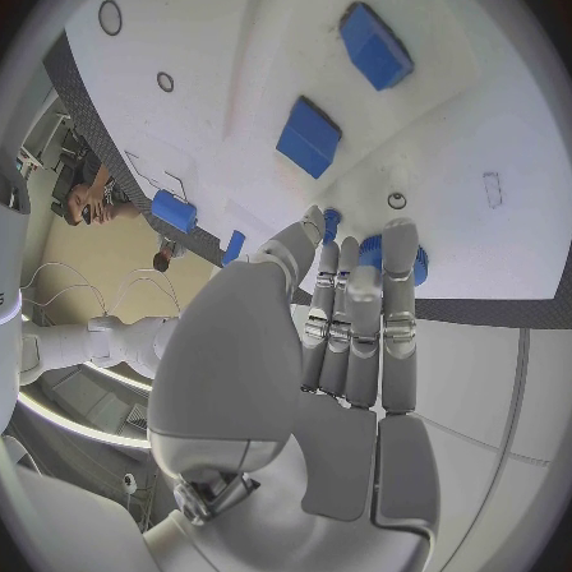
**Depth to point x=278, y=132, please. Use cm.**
7.7

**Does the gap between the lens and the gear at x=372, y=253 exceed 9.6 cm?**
Yep

